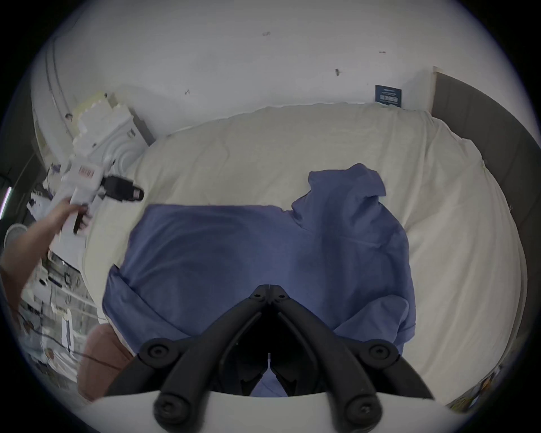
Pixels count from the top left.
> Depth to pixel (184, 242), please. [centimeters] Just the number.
29.9
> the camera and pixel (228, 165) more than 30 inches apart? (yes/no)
no
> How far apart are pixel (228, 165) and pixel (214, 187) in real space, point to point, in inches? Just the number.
3.7
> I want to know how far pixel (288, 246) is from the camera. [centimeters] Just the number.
25.3
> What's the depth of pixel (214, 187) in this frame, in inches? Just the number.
15.1
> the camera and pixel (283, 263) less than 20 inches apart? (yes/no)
yes
